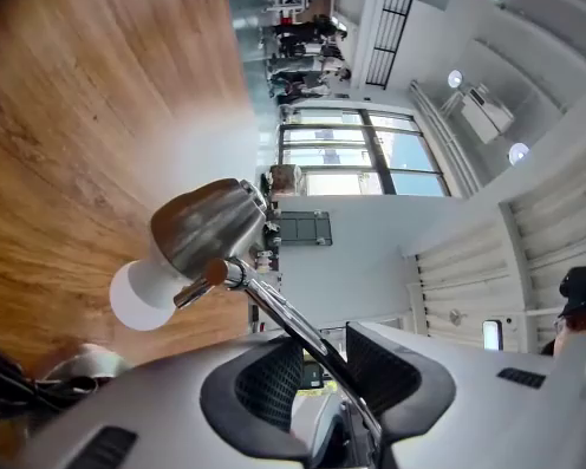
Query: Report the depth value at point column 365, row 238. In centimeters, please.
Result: 305.9 cm
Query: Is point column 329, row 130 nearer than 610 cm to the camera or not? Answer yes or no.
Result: yes
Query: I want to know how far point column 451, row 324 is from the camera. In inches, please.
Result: 67.6 in
